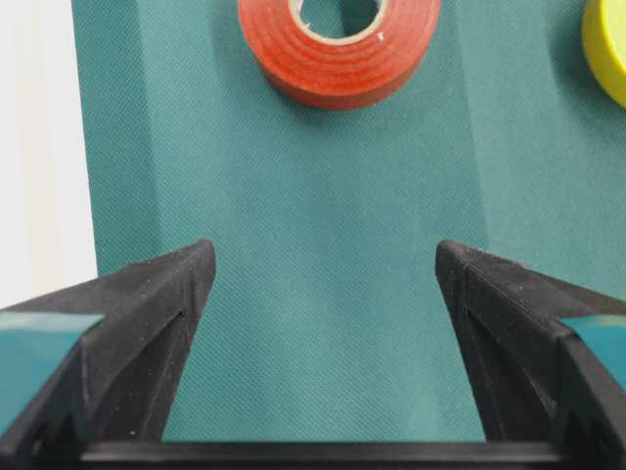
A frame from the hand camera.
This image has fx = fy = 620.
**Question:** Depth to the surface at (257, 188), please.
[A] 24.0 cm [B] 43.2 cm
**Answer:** A

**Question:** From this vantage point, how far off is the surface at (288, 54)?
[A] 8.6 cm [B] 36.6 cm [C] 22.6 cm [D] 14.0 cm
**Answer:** C

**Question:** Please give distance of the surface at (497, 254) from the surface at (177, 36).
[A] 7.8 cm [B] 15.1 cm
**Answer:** B

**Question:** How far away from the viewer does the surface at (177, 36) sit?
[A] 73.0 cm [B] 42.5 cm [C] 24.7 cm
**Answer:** C

